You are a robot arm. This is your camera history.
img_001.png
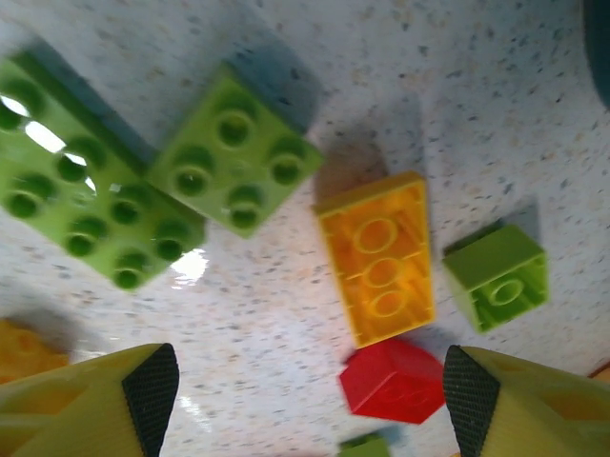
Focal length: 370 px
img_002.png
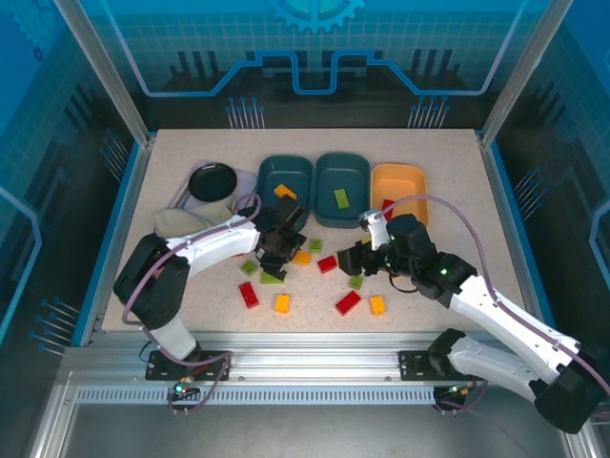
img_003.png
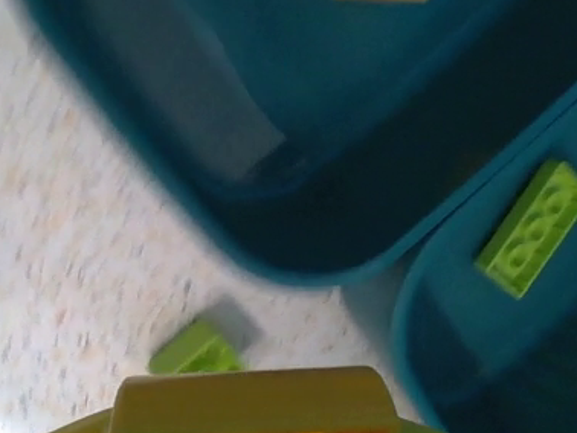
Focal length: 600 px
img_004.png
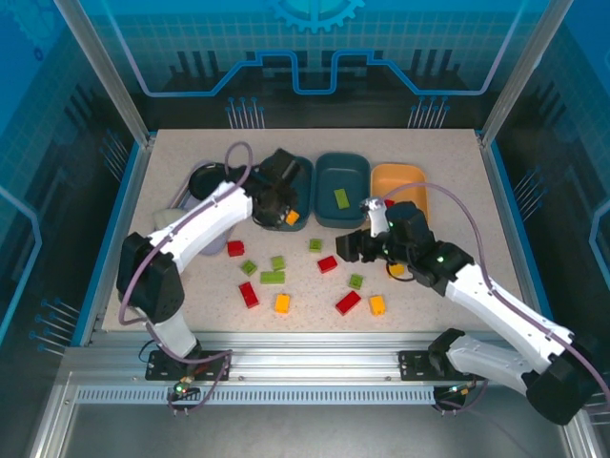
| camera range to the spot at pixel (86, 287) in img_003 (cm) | 22.6 |
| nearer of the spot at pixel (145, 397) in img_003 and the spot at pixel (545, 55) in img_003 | spot at pixel (145, 397) in img_003 |
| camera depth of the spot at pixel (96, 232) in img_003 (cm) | 22.2 |
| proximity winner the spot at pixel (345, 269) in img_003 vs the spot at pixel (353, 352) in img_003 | spot at pixel (345, 269) in img_003 |
